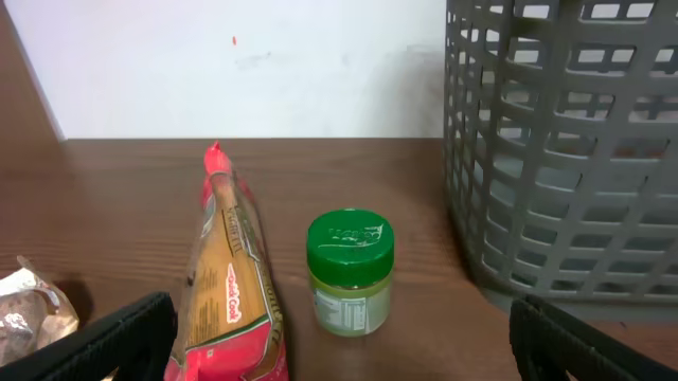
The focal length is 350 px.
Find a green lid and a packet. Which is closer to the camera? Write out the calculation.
Green lid: pixel (350, 239), depth ≈ 24.9 cm
Packet: pixel (229, 344), depth ≈ 22.6 cm
Compare the depths: 22.6 < 24.9
Closer to the camera: packet
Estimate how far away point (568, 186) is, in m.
0.215
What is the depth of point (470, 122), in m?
0.272
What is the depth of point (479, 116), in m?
0.249
